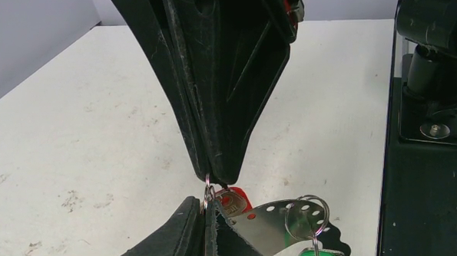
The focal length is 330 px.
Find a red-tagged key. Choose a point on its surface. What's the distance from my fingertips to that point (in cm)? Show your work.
Where the fingertips would meet: pixel (204, 204), depth ≈ 14.9 cm
Red-tagged key: pixel (232, 196), depth ≈ 16.0 cm
Ahead = object depth − fingertip depth = 16.0 − 14.9 = 1.1 cm
Right of the fingertips ≈ 1.3 cm
Down from the fingertips ≈ -0.3 cm
Total distance = √(ahead² + right² + down²) = √(1.1² + 1.3² + (-0.3)²) = 1.7 cm
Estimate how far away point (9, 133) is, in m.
0.561
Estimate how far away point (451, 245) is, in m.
0.291
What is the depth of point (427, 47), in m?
0.372
